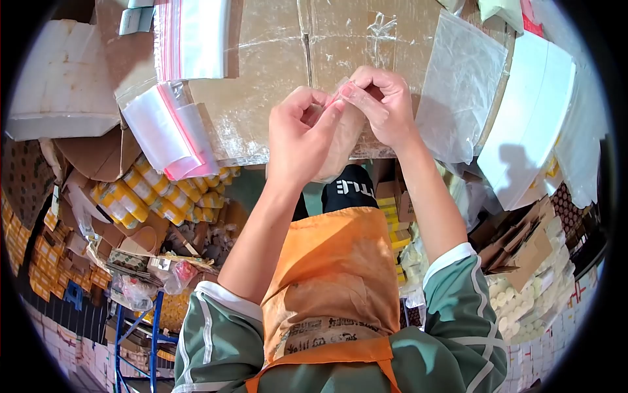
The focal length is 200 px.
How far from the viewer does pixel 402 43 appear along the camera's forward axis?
0.260 metres

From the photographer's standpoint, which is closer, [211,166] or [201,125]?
[201,125]

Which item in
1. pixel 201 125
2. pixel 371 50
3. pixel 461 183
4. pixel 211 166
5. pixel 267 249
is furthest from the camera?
pixel 461 183

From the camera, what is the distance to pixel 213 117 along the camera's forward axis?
363 mm

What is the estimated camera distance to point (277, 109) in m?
0.201

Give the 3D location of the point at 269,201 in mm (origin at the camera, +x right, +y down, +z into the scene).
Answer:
(-41, 18, 216)

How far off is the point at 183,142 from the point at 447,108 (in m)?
0.581

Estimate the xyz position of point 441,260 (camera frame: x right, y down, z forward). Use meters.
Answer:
(0.226, 0.127, 0.267)

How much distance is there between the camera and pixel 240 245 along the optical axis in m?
0.245

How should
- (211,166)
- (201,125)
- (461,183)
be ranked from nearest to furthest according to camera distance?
(201,125) → (211,166) → (461,183)

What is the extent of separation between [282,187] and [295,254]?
0.283 meters

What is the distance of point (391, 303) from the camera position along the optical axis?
1.225ft

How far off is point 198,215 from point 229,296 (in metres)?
0.942

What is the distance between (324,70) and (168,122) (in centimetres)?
33.3

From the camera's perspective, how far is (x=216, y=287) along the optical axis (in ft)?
0.819

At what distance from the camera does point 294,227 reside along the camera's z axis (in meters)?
0.495

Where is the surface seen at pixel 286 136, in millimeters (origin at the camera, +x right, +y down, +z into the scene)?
(-20, -49, 199)

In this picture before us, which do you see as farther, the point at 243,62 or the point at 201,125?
the point at 201,125

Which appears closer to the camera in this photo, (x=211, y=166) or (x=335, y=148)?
(x=335, y=148)

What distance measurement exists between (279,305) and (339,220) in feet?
0.816

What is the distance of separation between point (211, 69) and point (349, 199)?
1.462ft

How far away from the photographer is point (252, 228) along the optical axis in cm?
23.2

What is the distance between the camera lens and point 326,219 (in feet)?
1.592
